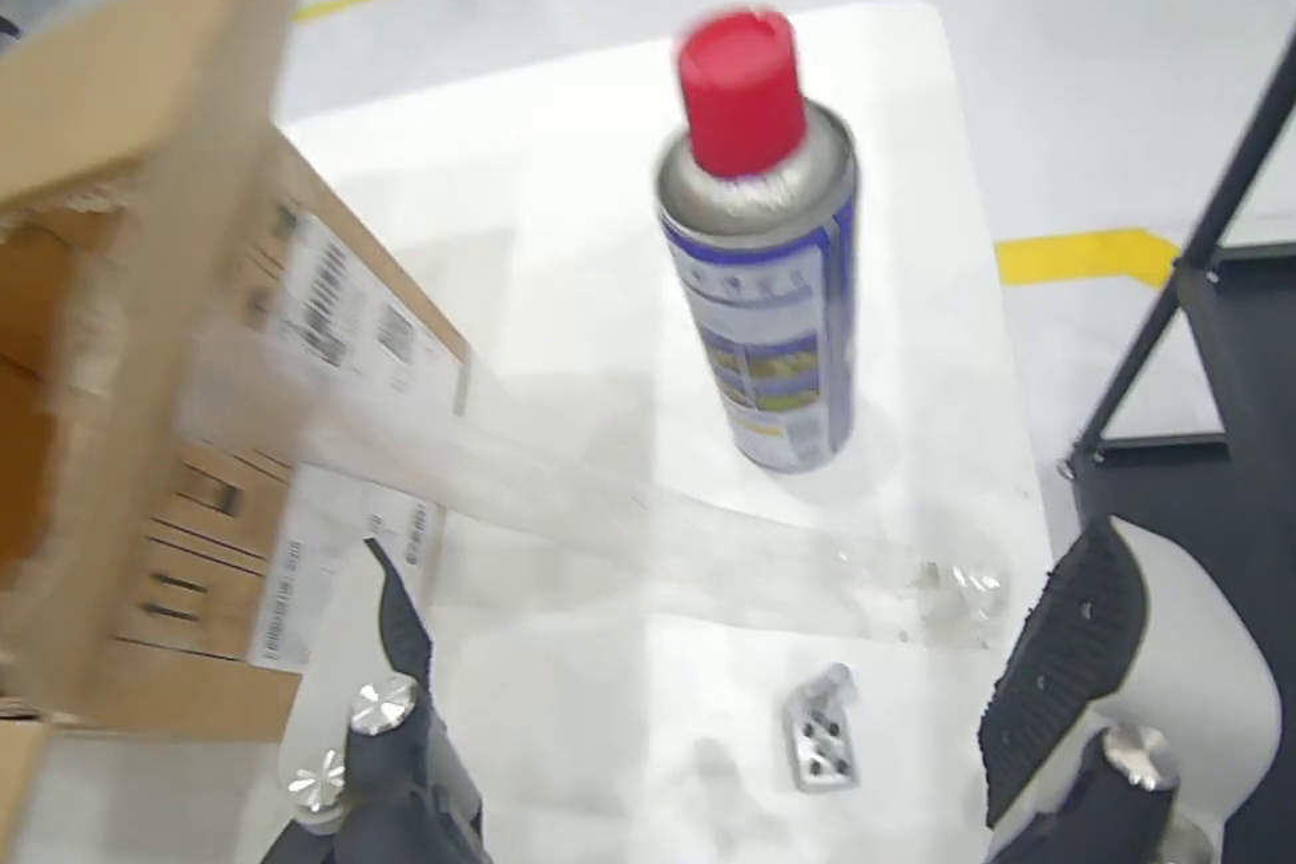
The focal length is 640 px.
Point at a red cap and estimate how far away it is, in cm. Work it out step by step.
Pixel: (736, 63)
Endpoints: (728, 12), (755, 172)
Size in pixels = √((755 - 728)² + (172 - 12)²) = 162 px
Physical size ≈ 3.9 cm
Distance from the camera = focal length · physical size / size in pixels = 640 · 3.9 / 162 = 15.4 cm
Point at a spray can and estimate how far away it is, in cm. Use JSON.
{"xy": [760, 180], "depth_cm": 17.3}
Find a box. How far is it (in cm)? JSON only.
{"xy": [103, 189], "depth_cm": 26.5}
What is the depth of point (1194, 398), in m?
0.838
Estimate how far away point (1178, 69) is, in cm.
108.8
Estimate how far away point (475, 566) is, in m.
0.340
